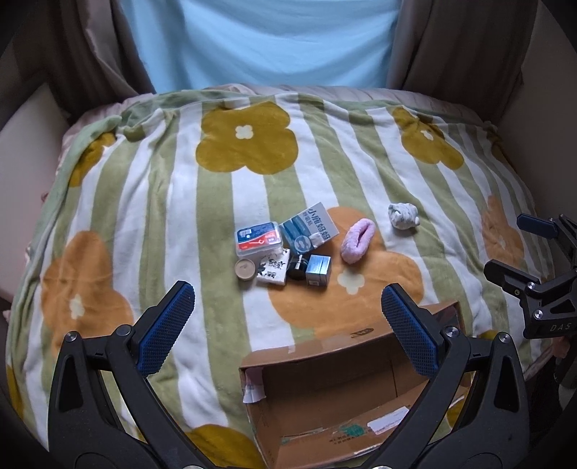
Prompt: Tell me the distance from the camera to the pink scrunchie located at (357,240).
[A] 255.9 centimetres [B] 37.2 centimetres [C] 134.5 centimetres [D] 70.7 centimetres
Response: [B]

Prompt: What is the distance between the open cardboard box located at (361,375) and point (185,274), measured point to point?
[A] 132.1 centimetres [B] 66.4 centimetres [C] 33.3 centimetres [D] 263.0 centimetres
Response: [C]

Prompt: What's the depth to the striped blanket located at (180,201)?
[A] 40.4 centimetres [B] 8.7 centimetres [C] 18.7 centimetres
Response: [A]

Prompt: What depth does the camera see point (278,238) at?
[A] 36.8 centimetres [B] 17.1 centimetres
Response: [A]

Prompt: depth from camera for the open cardboard box located at (361,375)
[A] 130.7 centimetres [B] 13.1 centimetres [C] 28.1 centimetres [D] 60.7 centimetres
Response: [C]

Prompt: What's the z-distance of point (381,173) from the camera?
[A] 22.8 centimetres [B] 105.2 centimetres [C] 10.6 centimetres [D] 48.9 centimetres
Response: [D]

Prompt: From this vantage point, how far off is point (341,342)?
[A] 24.4 centimetres [B] 46.7 centimetres [C] 6.6 centimetres [D] 12.7 centimetres
Response: [A]

